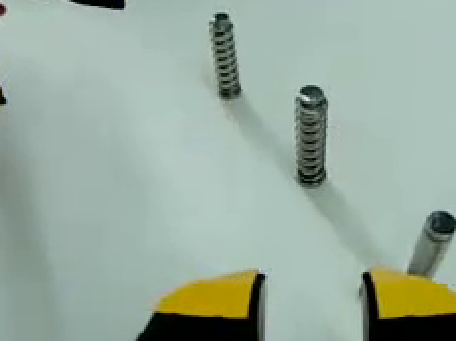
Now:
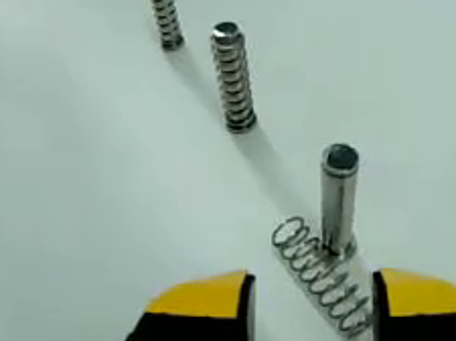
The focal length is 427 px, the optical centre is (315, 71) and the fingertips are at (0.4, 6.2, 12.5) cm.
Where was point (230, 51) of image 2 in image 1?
[312, 115]
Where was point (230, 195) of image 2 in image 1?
[299, 242]
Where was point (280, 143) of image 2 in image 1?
[352, 198]
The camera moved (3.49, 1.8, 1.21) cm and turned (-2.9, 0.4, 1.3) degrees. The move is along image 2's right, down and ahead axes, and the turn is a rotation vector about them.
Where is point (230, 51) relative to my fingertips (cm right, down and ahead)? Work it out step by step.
Same point in image 1: (312, 115)
Lens distortion: small
With the camera's turn undone = (312, 115) rotated by (2.9, -0.4, -1.3) degrees = (310, 93)
Disparity in x = 310 − 230 = 80 px
Pixels from centre = 310 − 315 = -5 px
Depth = (focal length × move right − pixels from centre × move ahead) / disparity = (427 × 3.49 − (-5) × 1.21) / 80 = (1490.23 − (-6.05)) / 80 = 1496.28 / 80 = 18.7 cm
Right of the camera = (x − centre x) × depth / focal length = (230 − 315) × 18.7 / 427 = -3.7 cm
Down from the camera = (y − centre y) × depth / focal length = (51 − 71) × 18.7 / 427 = -0.9 cm
Offset = (right, down, depth) − fingertips = (-3.7, -0.9, 18.7) − (0.4, 6.2, 12.5) = (-4.1, -7.1, 6.2) cm
If I closed now, would that point be between the fingertips? no
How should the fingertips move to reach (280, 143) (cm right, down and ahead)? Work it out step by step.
Same point in image 1: (352, 198)
Lens distortion: small
With the camera's turn undone = (352, 198) rotated by (2.9, -0.4, -1.3) degrees = (351, 174)
Disparity in x = 351 − 280 = 71 px
Pixels from centre = 351 − 315 = 36 px
Depth = (focal length × move right − pixels from centre × move ahead) / disparity = (427 × 3.49 − 36 × 1.21) / 71 = (1490.23 − 43.56) / 71 = 1446.67 / 71 = 20.4 cm
Right of the camera = (x − centre x) × depth / focal length = (280 − 315) × 20.4 / 427 = -1.7 cm
Down from the camera = (y − centre y) × depth / focal length = (143 − 71) × 20.4 / 427 = 3.4 cm
Offset = (right, down, depth) − fingertips = (-1.7, 3.4, 20.4) − (0.4, 6.2, 12.5) = (-2.1, -2.8, 7.9) cm
If I closed now, would that point be between the fingertips? no
